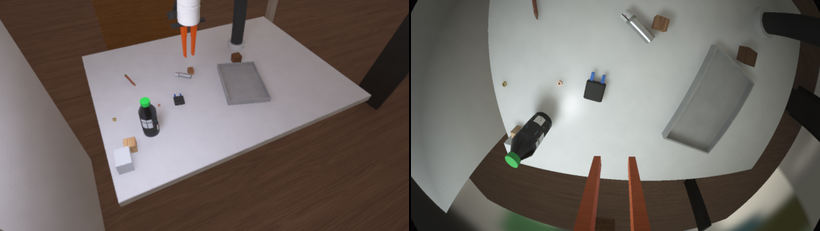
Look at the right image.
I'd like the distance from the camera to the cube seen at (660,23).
20.1 cm.

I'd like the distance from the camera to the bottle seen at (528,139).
24.1 cm.

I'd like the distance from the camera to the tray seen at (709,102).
28.8 cm.

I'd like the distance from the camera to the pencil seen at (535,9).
19.7 cm.

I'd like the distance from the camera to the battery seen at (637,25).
20.9 cm.

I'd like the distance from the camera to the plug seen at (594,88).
27.3 cm.

